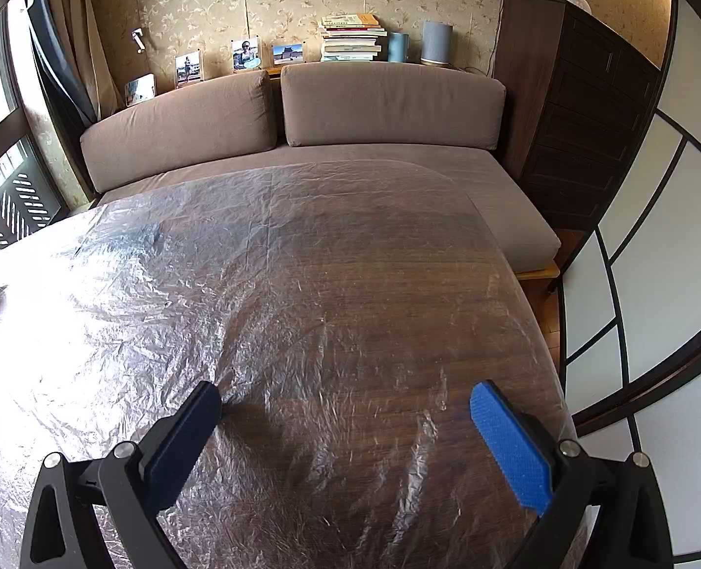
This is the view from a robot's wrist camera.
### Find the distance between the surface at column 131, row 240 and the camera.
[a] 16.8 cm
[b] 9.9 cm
a

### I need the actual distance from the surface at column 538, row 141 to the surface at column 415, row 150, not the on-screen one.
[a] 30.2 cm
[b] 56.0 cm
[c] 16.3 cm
b

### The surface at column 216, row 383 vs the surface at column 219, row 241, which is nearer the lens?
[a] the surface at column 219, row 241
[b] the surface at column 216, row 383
b

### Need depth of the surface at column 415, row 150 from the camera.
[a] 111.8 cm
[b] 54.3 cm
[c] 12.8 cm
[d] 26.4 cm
a

